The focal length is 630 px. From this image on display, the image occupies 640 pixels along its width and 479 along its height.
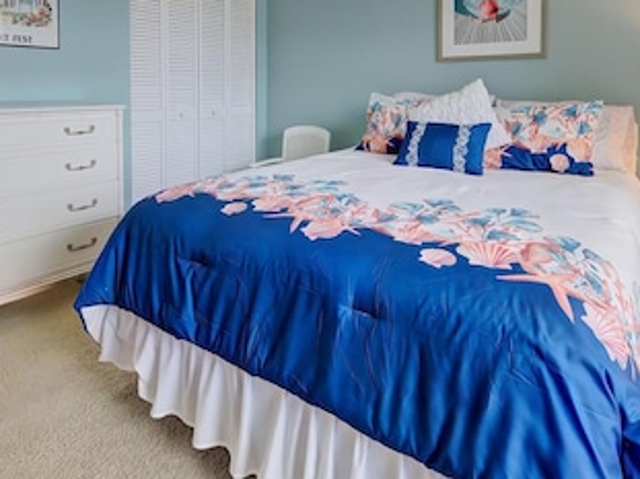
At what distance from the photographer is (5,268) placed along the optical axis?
2.91 m

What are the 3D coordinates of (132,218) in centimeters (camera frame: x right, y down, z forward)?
(-66, -7, 221)

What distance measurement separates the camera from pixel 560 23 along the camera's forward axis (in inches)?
141

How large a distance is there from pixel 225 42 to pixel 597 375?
4159 millimetres

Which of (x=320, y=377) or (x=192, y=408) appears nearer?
(x=320, y=377)

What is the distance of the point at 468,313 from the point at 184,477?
1.09 m

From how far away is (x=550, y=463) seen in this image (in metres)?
1.08

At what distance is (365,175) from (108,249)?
108 centimetres

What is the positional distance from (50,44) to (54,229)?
1179mm

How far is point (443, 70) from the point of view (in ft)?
13.4

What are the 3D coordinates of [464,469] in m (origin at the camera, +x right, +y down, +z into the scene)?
(0.28, 0.44, 1.17)

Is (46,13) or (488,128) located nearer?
(488,128)

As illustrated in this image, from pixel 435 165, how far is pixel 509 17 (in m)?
1.36

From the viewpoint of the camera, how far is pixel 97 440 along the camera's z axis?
2.06 m

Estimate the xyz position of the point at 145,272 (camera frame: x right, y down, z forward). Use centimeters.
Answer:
(-58, 11, 207)

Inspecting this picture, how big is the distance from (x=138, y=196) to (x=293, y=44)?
1706 millimetres

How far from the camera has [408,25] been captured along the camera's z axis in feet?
13.9

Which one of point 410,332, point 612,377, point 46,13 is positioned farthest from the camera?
point 46,13

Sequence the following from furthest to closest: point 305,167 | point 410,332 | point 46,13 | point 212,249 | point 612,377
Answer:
point 46,13, point 305,167, point 212,249, point 410,332, point 612,377

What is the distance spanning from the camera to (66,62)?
372 cm

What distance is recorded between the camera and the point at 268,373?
1609 mm

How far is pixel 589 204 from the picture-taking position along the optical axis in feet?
7.16

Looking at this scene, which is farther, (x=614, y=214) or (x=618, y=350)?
(x=614, y=214)
